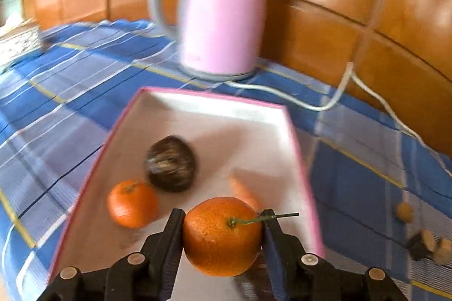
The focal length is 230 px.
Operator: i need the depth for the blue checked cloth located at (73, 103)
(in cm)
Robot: approximately 29.1 cm
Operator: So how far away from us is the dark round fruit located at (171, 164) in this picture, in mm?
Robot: approximately 186 mm
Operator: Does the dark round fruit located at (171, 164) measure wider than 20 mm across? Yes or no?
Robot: yes
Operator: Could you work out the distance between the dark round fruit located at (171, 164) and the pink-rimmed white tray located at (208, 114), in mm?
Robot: approximately 128 mm
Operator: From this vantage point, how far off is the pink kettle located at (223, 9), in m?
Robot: approximately 0.293 m
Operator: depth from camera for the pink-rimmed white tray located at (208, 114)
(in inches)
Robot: approximately 11.7 in
